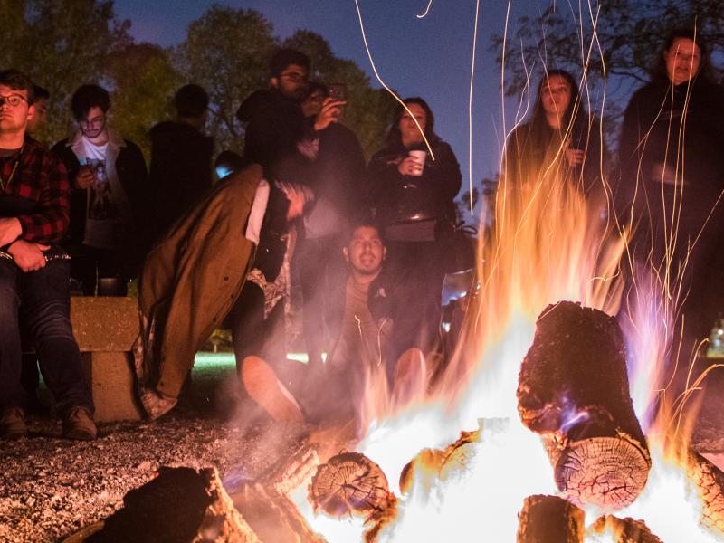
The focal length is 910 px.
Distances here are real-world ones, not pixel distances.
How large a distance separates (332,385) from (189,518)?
3.53 m

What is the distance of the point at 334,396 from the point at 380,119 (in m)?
22.5

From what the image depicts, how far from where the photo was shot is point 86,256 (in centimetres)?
660

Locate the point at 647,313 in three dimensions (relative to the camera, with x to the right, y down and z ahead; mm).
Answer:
(1909, 283, 6305)

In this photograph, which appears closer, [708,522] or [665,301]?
[708,522]

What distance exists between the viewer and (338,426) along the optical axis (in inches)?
187

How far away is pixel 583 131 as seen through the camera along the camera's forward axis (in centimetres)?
648

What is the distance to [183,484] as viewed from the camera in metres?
2.58

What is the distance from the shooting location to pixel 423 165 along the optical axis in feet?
22.2

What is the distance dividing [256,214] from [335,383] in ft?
4.06

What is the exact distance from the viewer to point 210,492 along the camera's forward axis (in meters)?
2.53

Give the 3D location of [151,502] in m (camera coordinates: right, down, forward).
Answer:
(-0.60, 0.66, 2.58)

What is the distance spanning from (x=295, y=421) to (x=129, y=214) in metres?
2.16

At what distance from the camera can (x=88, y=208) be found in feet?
21.7

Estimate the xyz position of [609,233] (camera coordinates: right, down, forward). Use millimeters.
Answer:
(1704, -266, 6473)

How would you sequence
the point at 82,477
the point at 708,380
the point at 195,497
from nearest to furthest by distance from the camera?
the point at 195,497 < the point at 82,477 < the point at 708,380

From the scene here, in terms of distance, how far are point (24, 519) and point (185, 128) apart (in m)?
4.50

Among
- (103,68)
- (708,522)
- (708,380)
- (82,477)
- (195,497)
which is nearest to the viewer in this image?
(195,497)

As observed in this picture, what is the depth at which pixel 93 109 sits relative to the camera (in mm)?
6877

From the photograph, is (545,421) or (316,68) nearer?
(545,421)

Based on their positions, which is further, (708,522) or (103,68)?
(103,68)

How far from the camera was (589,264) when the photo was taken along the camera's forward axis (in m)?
4.55

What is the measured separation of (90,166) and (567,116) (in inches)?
136
